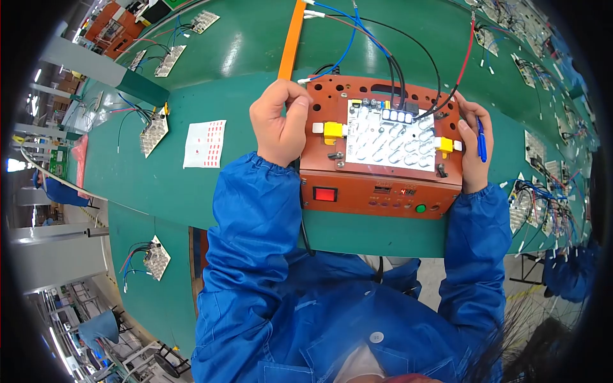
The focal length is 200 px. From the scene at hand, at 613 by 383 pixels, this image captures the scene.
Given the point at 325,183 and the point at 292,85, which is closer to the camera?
the point at 292,85

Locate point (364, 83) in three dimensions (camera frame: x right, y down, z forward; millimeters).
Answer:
(84, -167, 250)

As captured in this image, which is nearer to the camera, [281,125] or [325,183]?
[281,125]

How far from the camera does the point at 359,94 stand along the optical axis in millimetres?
253

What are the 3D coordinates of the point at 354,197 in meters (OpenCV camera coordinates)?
(0.069, 0.003, 0.287)

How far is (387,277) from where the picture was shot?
0.473 metres

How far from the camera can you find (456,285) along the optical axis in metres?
0.280

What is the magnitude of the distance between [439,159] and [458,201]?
9.9cm

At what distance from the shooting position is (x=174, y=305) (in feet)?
1.398

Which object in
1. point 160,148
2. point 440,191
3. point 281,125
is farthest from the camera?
point 160,148

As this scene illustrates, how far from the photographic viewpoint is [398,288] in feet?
1.453

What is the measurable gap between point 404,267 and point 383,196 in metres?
0.344

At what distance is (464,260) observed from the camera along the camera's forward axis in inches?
10.04

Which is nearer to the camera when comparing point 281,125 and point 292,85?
point 292,85

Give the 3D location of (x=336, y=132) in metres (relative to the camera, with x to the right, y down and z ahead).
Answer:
(0.036, -0.081, 0.240)

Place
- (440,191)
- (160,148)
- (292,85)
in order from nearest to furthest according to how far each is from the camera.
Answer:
(292,85)
(440,191)
(160,148)

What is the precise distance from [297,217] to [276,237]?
0.044 metres

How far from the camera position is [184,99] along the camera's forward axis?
0.382m

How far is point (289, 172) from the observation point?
26.9 centimetres

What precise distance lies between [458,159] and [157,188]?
0.646 metres

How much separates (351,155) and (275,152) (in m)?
0.097

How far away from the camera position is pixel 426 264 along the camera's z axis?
1.024m

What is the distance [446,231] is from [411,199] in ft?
0.400
